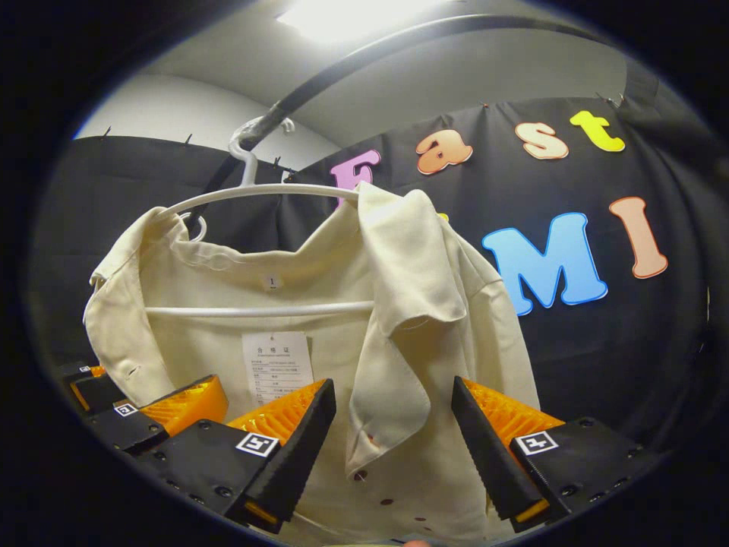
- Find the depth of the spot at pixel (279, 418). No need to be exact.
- About 9 cm from the camera.
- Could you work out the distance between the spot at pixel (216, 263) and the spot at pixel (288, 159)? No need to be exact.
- Just about 234 cm.
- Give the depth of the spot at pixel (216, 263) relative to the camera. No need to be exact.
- The depth is 16 cm.
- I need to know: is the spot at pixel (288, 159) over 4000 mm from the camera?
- No.
